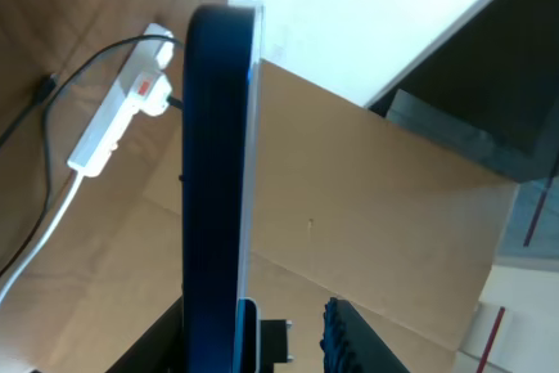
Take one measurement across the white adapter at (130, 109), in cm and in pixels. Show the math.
Actual size ≈ 19.8 cm
Endpoints: (91, 176), (170, 43)
Apparent size = √((170 − 91)² + (176 − 43)²) = 155 px
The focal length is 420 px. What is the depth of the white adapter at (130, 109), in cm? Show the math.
Distance = focal length × actual size / apparent size = 420 × 19.8 / 155 = 53.7 cm
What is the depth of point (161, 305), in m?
0.902
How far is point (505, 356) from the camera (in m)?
3.322
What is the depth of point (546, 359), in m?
2.810
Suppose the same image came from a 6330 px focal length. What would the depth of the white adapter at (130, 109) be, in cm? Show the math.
Distance = focal length × actual size / apparent size = 6330 × 19.8 / 155 = 808.6 cm
